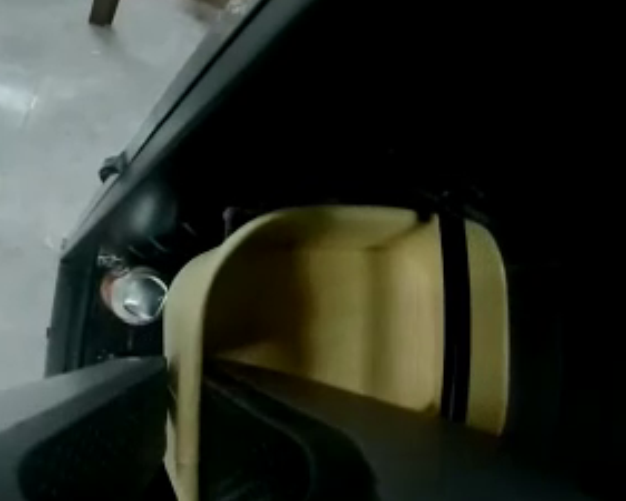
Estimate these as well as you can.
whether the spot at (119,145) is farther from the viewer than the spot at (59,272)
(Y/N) Y
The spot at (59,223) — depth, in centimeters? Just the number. 57.2
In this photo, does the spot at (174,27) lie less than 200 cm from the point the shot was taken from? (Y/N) Y
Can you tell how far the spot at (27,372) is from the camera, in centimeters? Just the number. 50.9
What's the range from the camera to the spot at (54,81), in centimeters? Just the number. 56.4
